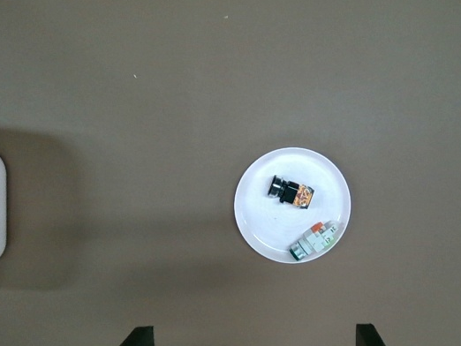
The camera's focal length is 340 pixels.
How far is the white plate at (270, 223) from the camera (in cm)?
53.9
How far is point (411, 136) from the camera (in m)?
0.548
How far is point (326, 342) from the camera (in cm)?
58.5
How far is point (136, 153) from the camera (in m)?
0.541
